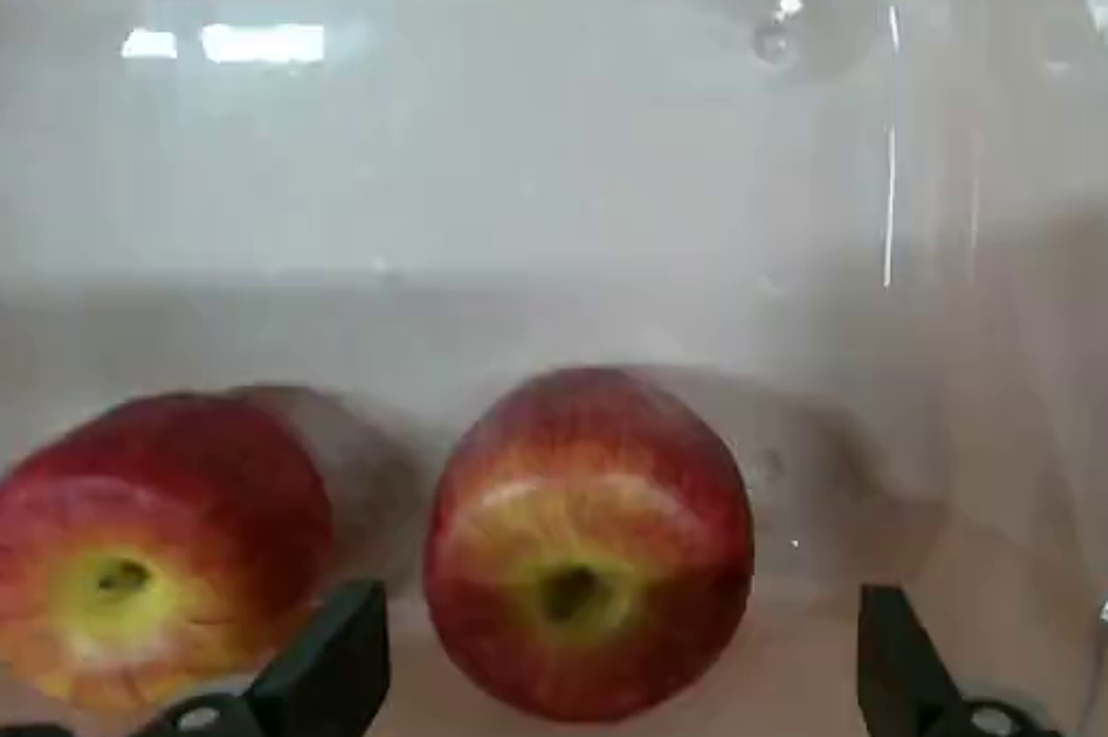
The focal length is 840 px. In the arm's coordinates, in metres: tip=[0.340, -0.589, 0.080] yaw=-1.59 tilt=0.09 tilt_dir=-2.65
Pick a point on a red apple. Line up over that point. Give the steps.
Red apple: at (589, 559)
Spot straight below the gripper: (629, 564)
Offset right in the image ~ -0.008 m
Offset up in the image ~ 0.001 m
Image right, in the arm's axes = (cos(yaw), sin(yaw)) = (cos(-1.59), sin(-1.59)) = (-0.019, -1.000)
Image up, in the arm's axes = (-sin(yaw), cos(yaw)) = (1.000, -0.019)
Move = offset right * image right + offset up * image up = -0.008 * (-0.019, -1.000) + 0.001 * (1.000, -0.019) = (0.001, 0.008) m
Goal = tip + move = (0.340, -0.589) + (0.001, 0.008) = (0.341, -0.581) m
Distance to move = sqrt(0.001**2 + 0.008**2) = 0.008 m
Lined up before moving (within 0.02 m)? 0.008 < 0.02, so yes
